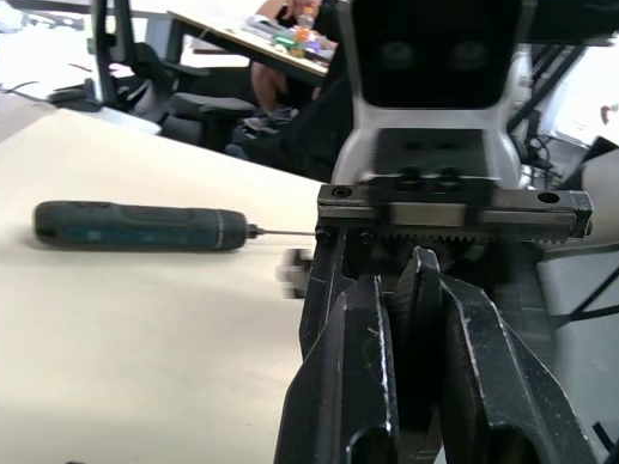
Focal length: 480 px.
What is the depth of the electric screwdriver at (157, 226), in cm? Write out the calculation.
True span ≈ 19.2 cm
Edges: (32, 224), (262, 229)
Apparent span = √((262 - 32)² + (229 - 224)²) = 230 px
Distance from the camera = focal length × true span / apparent span = 480 × 19.2 / 230 = 40.1 cm
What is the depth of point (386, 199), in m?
0.130
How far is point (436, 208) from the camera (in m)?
0.128
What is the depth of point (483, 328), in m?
0.071
